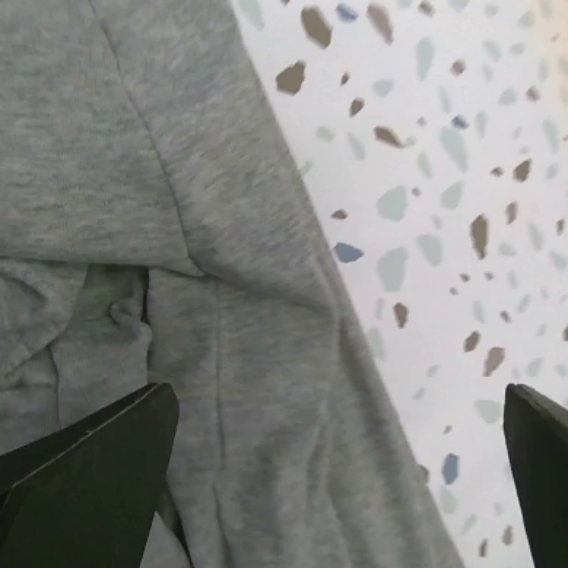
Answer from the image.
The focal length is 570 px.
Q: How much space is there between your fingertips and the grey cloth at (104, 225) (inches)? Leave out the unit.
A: 3.5
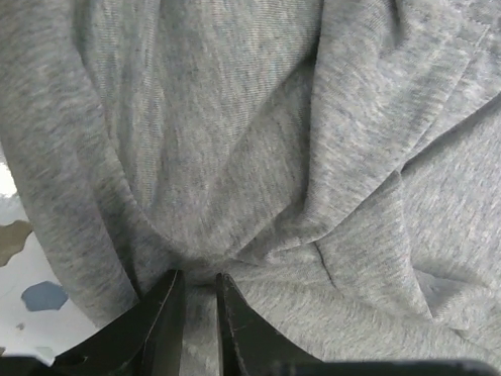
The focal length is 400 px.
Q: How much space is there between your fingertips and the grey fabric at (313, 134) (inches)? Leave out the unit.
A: 2.7
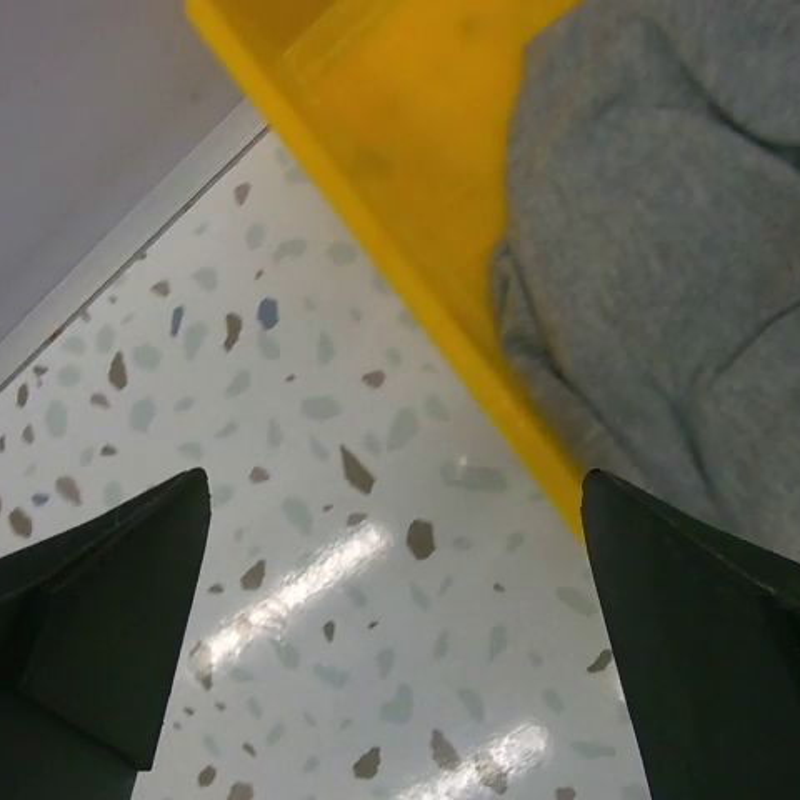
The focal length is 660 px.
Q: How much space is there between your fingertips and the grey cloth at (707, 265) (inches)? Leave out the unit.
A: 6.4
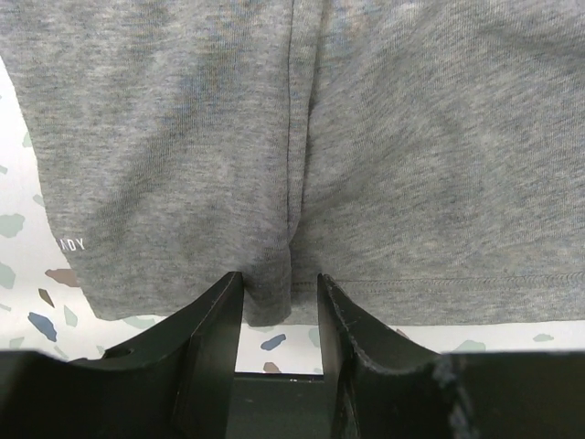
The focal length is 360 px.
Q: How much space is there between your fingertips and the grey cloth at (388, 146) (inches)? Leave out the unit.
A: 2.7
